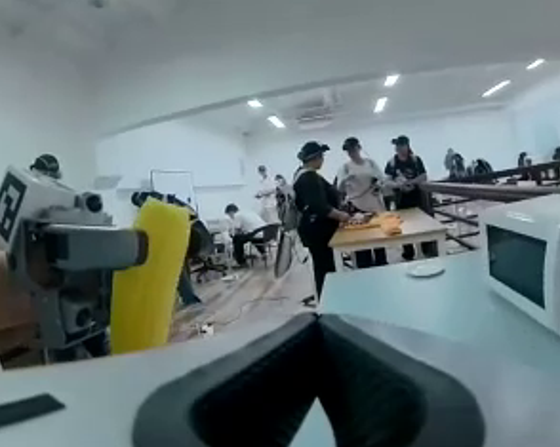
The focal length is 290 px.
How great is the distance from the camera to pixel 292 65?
2.385 metres

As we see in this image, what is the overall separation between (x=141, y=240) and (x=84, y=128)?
351.6 cm

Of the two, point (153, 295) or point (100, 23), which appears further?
point (100, 23)

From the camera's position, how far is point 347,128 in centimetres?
516.7

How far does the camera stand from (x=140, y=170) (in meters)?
3.640

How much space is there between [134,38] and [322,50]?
2.113 meters

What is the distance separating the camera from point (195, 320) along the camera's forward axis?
2772 mm

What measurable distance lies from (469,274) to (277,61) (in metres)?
2.382

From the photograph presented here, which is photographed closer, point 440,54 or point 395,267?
point 395,267

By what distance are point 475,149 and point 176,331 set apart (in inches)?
232.00

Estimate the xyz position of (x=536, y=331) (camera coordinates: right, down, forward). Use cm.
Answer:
(53.5, 26.4, 47.8)

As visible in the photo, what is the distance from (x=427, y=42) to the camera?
2094 millimetres

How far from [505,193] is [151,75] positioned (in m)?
3.224

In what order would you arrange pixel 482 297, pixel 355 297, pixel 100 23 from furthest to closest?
pixel 100 23
pixel 355 297
pixel 482 297

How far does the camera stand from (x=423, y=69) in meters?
2.218

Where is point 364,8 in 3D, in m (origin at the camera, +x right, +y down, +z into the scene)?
(0.749, -1.991, 2.129)

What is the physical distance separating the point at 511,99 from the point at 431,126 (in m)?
1.984

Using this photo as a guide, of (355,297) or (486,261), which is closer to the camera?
(486,261)

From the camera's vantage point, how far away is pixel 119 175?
3.298m

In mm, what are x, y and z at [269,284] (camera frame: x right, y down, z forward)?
(-131, 735, 3535)

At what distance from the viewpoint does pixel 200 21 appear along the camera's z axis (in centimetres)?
246.9

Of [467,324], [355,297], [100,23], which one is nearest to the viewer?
[467,324]

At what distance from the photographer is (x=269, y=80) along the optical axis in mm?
2456
